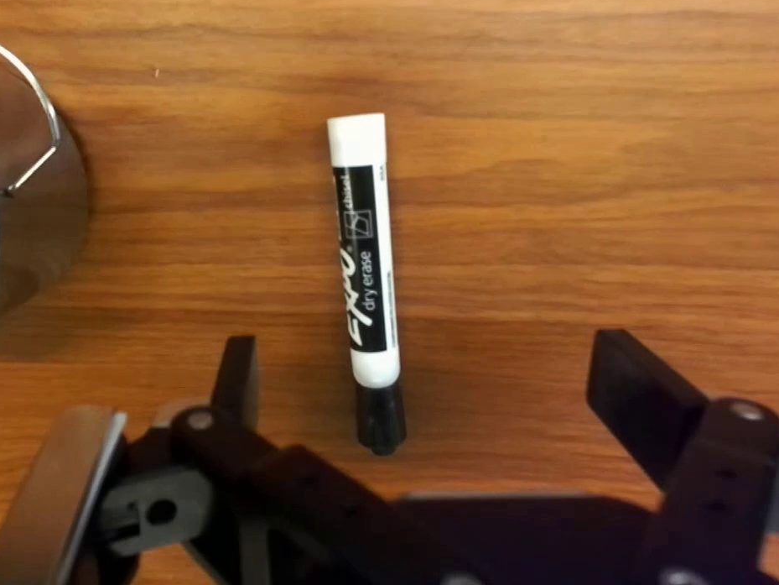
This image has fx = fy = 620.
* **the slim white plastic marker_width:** 0.02 meters.
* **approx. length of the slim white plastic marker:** 0.13 meters.
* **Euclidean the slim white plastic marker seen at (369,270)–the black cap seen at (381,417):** 0.06 meters.
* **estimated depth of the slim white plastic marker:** 0.22 meters.
